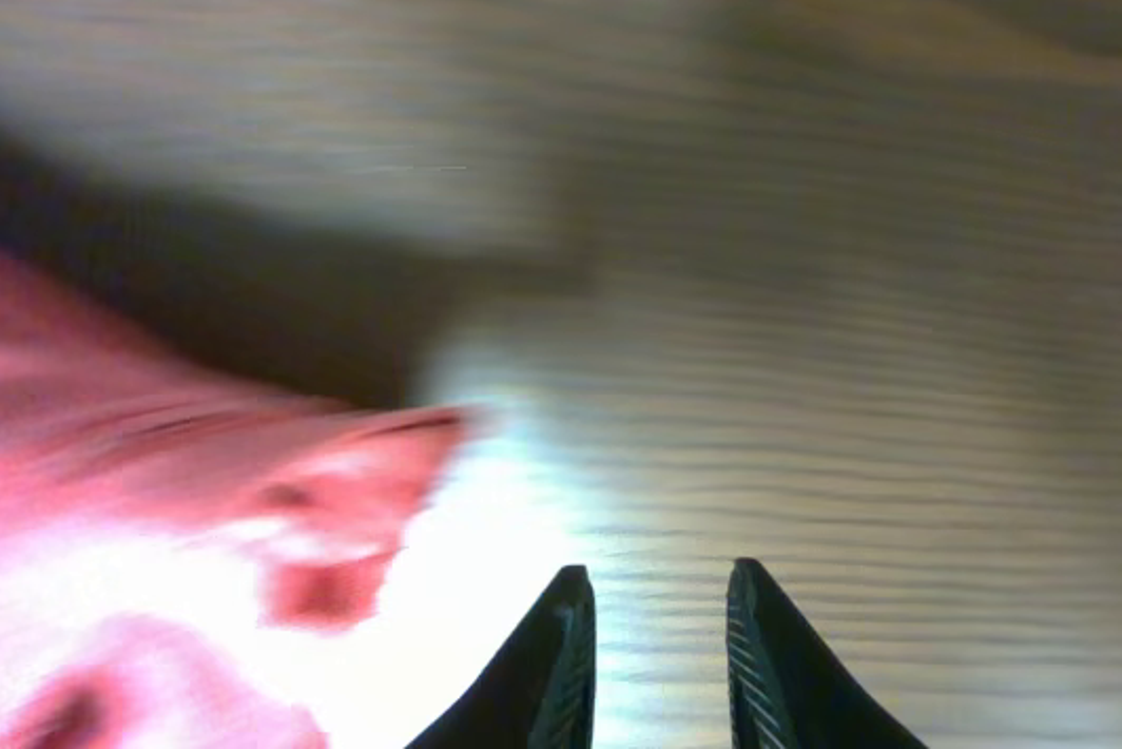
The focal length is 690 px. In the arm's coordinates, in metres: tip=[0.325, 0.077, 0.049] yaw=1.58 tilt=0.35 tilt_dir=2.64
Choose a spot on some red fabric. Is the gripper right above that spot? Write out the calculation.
Red fabric: pixel (167, 463)
Spot straight below the gripper: (609, 487)
Error right in the picture ≈ -0.089 m
Error up in the picture ≈ 0.010 m
Picture right, in the arm's axes = (cos(yaw), sin(yaw)) = (cos(1.58), sin(1.58)) = (-0.009, 1.000)
Picture up, in the arm's axes = (-sin(yaw), cos(yaw)) = (-1.000, -0.009)
Move = error right · picture right + error up · picture up = -0.089 · (-0.009, 1.000) + 0.010 · (-1.000, -0.009) = (-0.009, -0.089) m
Goal = tip + move = (0.325, 0.077) + (-0.009, -0.089) = (0.316, -0.012) m
Length of the move = √((-0.009)² + (-0.089)²) = 0.089 m
Lined up (within 0.02 m)? 0.089 ≥ 0.02, so no
